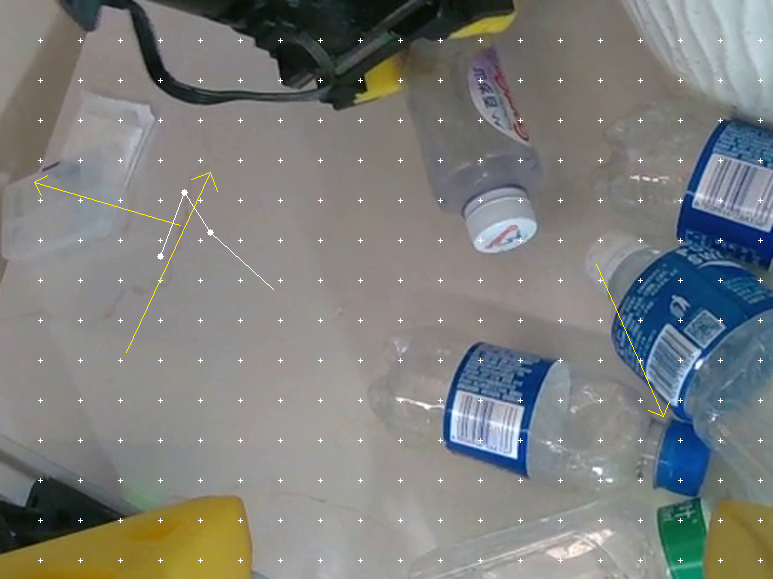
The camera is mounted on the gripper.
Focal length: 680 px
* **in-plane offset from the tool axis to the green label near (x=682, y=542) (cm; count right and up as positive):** 8.1, -13.3
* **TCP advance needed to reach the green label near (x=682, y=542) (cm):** 12.3
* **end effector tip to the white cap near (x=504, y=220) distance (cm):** 23.9
